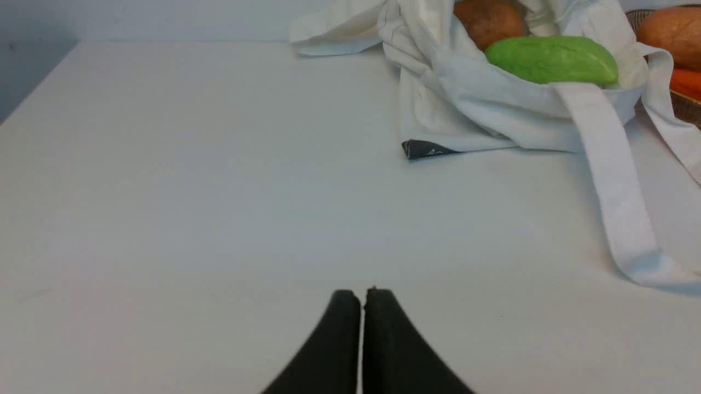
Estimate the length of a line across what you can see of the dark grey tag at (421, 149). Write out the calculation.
True size ≈ 4.1 cm
Endpoints: (403, 149), (453, 149)
Size in pixels = 453 - 403 = 50 px
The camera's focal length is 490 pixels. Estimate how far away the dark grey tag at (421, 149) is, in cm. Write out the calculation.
Distance from the camera = focal length · true size / size in pixels = 490 · 4.1 / 50 = 40.2 cm
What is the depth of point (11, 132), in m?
0.415
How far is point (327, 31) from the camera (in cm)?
50.6
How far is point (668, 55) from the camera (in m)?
0.385
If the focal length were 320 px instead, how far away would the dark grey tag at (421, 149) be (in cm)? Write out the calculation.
Distance from the camera = focal length · true size / size in pixels = 320 · 4.1 / 50 = 26.2 cm
